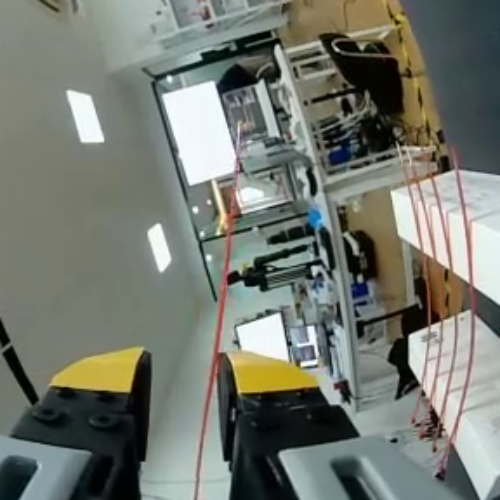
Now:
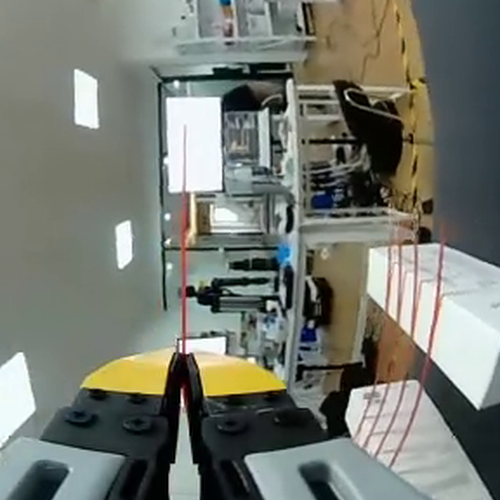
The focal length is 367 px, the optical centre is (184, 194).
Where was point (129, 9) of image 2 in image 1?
[103, 19]
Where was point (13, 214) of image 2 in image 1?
[43, 246]
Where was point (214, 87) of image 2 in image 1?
[206, 72]
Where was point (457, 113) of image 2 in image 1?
[442, 37]
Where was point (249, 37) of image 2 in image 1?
[226, 14]
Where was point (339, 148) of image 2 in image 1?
[343, 100]
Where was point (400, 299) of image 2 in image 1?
[431, 235]
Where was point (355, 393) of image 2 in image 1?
[412, 338]
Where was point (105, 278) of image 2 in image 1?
[149, 285]
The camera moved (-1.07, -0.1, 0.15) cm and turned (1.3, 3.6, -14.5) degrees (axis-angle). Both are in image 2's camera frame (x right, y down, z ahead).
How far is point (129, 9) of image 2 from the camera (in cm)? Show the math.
Match in image 1: (103, 19)
Lens distortion: too large to triangulate
Depth by eye ≈ 455.1 cm
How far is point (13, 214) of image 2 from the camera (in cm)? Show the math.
Match in image 1: (43, 246)
Lens distortion: too large to triangulate
Depth by eye ≈ 246.5 cm
